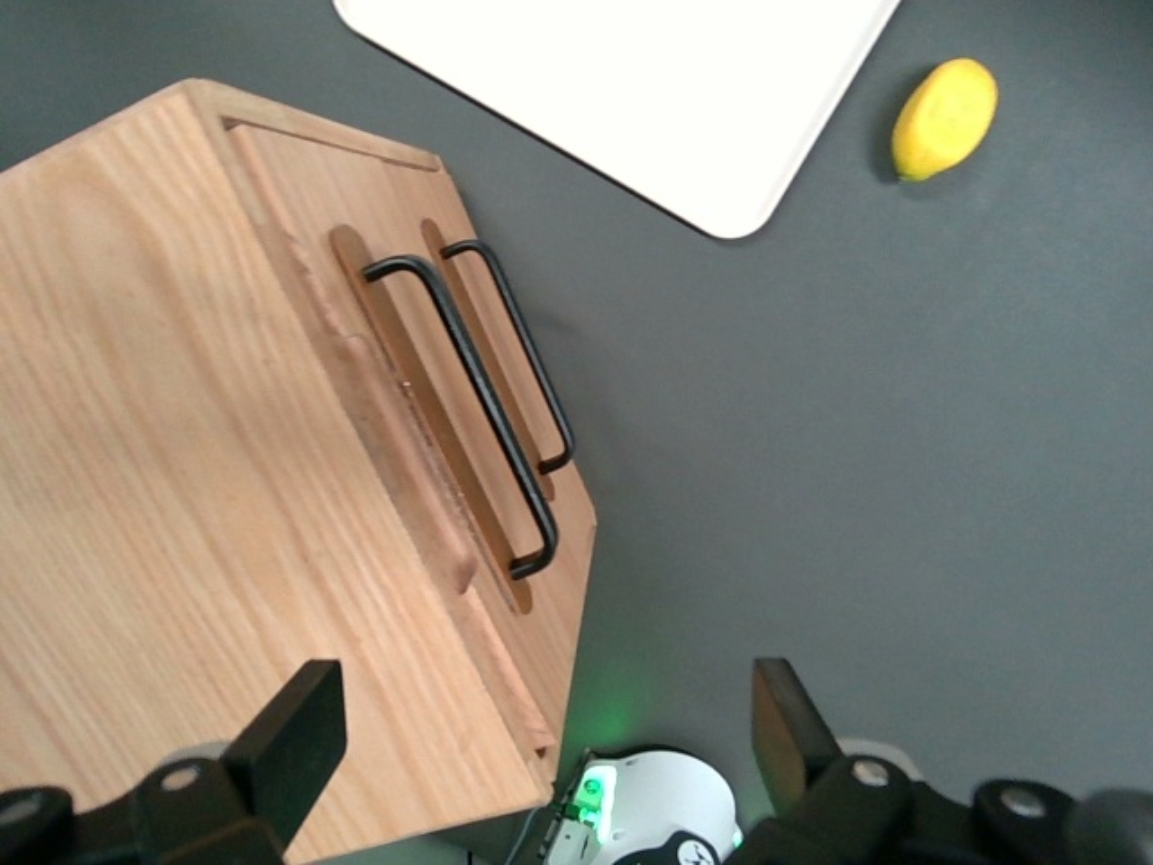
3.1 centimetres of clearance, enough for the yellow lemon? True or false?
false
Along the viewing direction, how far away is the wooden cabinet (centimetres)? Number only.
28.4
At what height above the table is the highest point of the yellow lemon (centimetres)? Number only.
4.2
